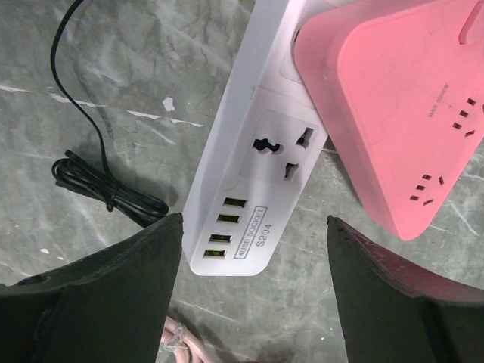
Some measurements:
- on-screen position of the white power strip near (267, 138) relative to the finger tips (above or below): Above.
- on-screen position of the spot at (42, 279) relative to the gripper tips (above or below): Below.
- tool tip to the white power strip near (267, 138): 39 millimetres.
